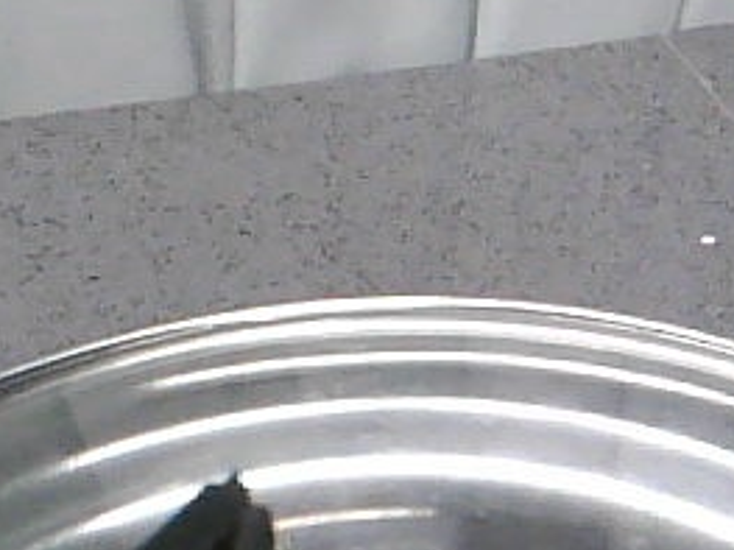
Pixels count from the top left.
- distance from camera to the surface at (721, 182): 487 mm
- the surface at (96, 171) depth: 478 mm
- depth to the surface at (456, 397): 212 mm
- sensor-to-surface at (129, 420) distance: 206 mm
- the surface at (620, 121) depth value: 515 mm
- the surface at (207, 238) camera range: 454 mm
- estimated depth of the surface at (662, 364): 206 mm
